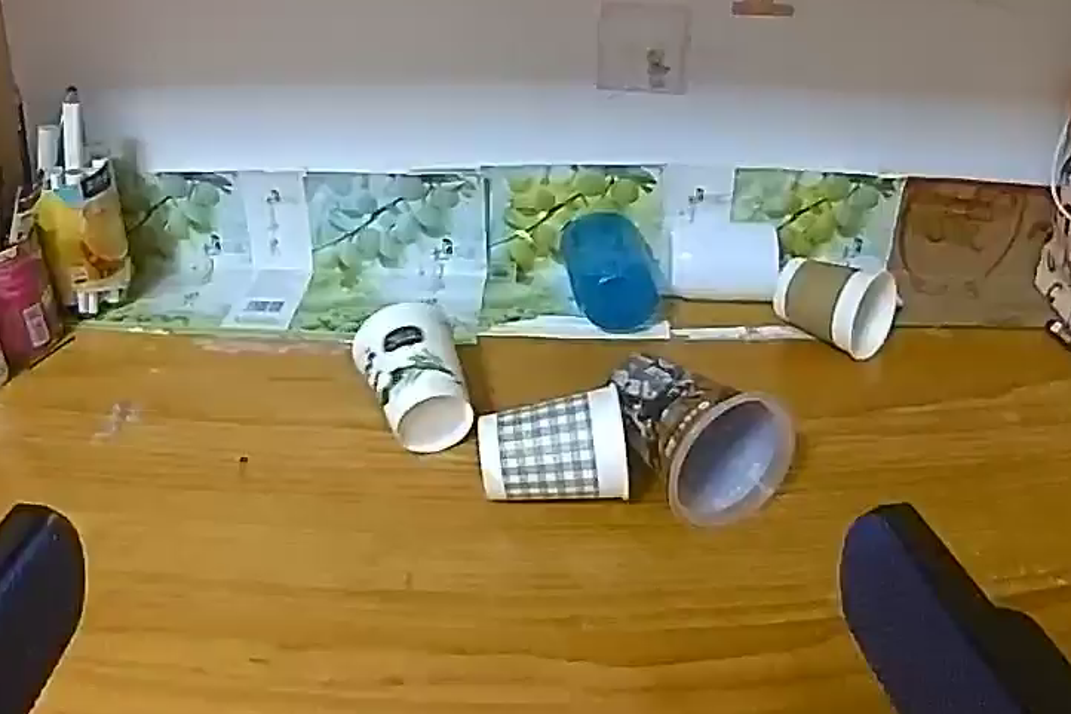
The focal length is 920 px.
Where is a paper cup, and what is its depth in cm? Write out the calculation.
Pixel: (405, 354)
Edges: (385, 309), (453, 444)
Span in pixels = sqrt((453 - 385)^2 + (444 - 309)^2) = 151 px
Physical span ≈ 10.7 cm
Distance from the camera = focal length * physical span / span in pixels = 920 * 10.7 / 151 = 65.2 cm
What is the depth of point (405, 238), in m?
0.812
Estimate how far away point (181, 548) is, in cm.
53.1
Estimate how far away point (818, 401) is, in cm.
63.5
